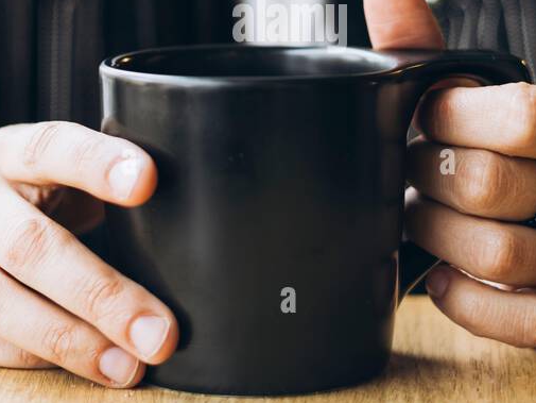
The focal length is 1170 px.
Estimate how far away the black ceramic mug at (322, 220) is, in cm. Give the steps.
Edges: (99, 77), (530, 77)
True span ≈ 16.7 cm
Apparent span = 530 − 99 = 431 px
Distance = focal length × true span ÷ apparent span = 1170 × 16.7 ÷ 431 = 45.3 cm
